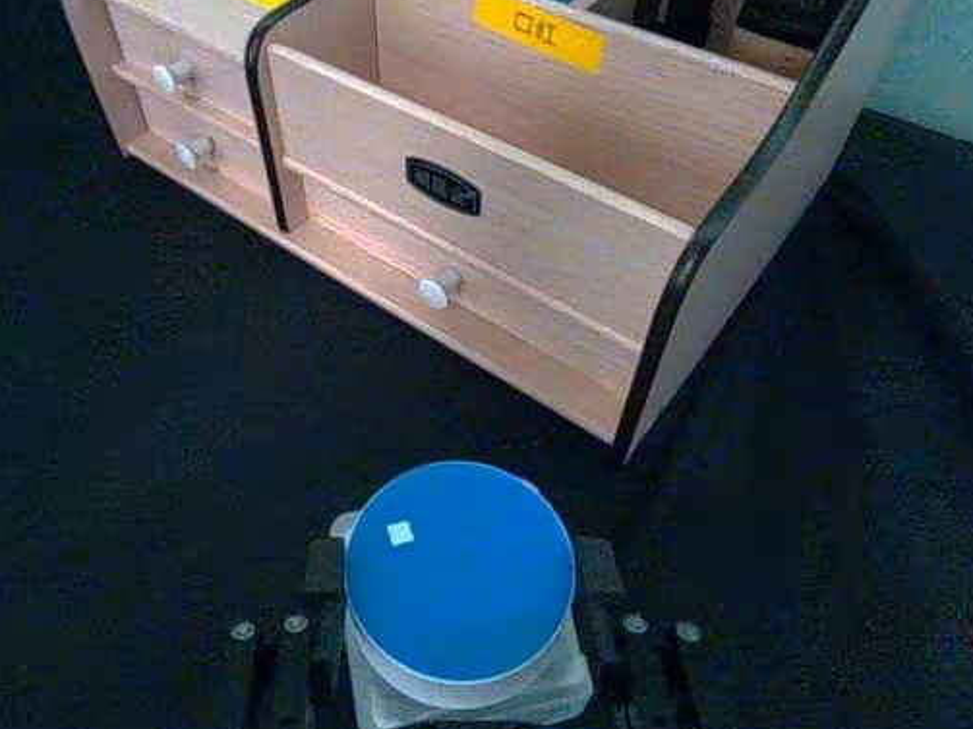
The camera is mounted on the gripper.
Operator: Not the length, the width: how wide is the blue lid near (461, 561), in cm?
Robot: Maybe 4 centimeters.
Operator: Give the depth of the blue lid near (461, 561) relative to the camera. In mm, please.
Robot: About 150 millimeters.
